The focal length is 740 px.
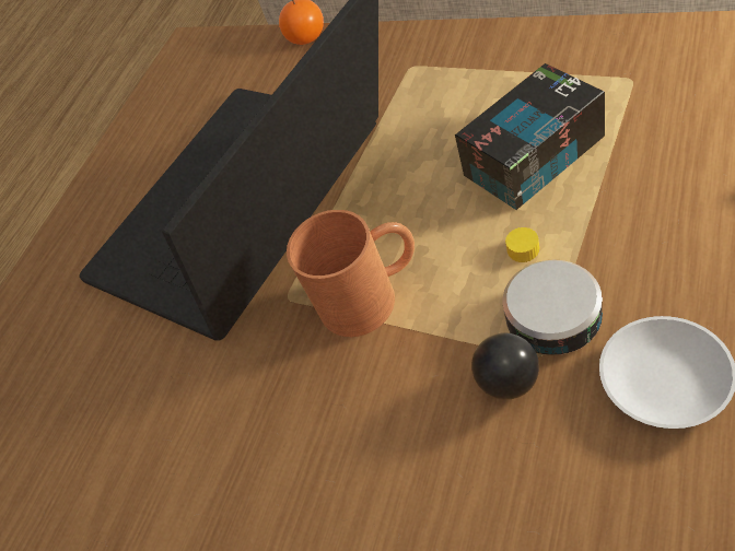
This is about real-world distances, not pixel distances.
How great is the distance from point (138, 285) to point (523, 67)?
0.521 m

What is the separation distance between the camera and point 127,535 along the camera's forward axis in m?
0.665

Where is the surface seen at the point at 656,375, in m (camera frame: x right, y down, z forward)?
(0.241, 0.083, 0.622)

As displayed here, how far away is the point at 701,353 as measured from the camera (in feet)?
2.035

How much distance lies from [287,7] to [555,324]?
61.1cm

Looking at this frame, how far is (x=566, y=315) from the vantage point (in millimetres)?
641

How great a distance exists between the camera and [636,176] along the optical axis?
2.475 ft

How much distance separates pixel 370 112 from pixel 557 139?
228mm

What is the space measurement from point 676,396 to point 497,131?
307 mm

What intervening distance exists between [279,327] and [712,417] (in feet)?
1.324

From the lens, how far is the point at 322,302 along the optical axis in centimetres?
68.5

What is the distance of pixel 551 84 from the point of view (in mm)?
771

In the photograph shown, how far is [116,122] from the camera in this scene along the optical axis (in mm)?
1049

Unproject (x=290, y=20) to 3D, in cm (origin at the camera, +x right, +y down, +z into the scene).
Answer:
(-10.4, -34.5, 99.7)

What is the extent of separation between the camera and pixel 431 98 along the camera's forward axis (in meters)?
0.902

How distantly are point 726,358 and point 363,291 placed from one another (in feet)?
1.004

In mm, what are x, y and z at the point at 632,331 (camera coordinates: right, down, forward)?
(227, 48, 639)

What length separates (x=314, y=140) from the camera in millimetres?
752
